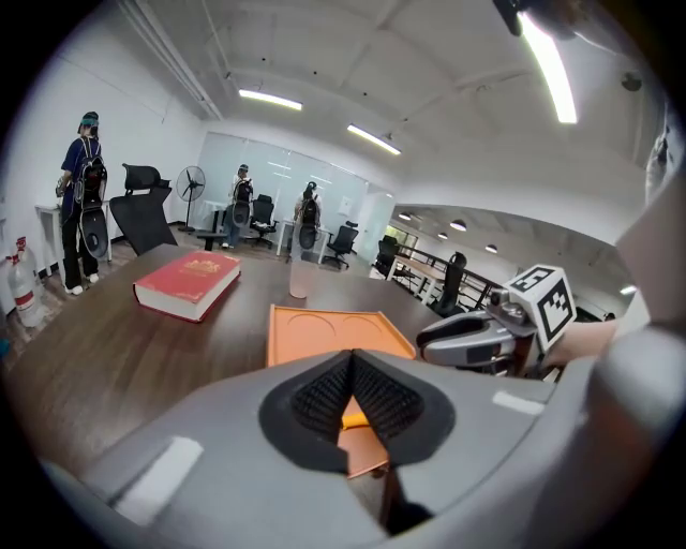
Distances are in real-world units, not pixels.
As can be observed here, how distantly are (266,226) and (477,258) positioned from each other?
5164mm

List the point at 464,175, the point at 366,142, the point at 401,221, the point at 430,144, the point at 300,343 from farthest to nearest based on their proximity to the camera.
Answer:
the point at 401,221 > the point at 366,142 > the point at 430,144 > the point at 464,175 > the point at 300,343

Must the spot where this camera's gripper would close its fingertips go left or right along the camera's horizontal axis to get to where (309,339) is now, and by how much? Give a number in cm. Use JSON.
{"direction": "left", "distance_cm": 6.5}

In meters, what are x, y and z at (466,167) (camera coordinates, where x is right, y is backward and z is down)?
(2.524, -2.546, -2.209)

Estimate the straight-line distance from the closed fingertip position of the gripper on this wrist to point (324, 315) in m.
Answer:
0.205

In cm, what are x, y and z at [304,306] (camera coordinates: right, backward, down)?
(-11.7, -44.8, 9.4)

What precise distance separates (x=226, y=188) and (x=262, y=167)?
94.5cm

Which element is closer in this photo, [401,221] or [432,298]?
[432,298]

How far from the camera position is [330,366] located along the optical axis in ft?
0.272

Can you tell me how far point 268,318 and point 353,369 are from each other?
0.308 meters

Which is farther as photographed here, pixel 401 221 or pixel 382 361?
pixel 401 221

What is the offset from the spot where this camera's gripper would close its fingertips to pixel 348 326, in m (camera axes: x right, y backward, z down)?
(-0.002, -0.190, 0.049)

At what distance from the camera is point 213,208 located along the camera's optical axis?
254.7 cm

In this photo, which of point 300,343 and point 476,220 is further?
point 476,220

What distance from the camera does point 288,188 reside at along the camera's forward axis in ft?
11.471

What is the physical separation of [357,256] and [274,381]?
507.2cm

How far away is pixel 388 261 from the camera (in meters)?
3.085

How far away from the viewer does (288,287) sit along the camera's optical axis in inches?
20.25

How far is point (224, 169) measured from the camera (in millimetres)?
2791

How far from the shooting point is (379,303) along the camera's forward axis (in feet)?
2.061

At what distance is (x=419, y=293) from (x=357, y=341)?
324.8 centimetres

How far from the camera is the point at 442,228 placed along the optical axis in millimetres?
4383

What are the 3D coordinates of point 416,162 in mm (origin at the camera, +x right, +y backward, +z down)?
(2019, -3888, -3187)

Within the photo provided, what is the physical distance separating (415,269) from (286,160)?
3.689 metres

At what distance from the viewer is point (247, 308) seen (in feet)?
1.151

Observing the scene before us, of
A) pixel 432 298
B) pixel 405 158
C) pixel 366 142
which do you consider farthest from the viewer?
pixel 405 158

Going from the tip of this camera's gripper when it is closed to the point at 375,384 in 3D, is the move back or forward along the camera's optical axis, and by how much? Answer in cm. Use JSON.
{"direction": "back", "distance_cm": 3.2}
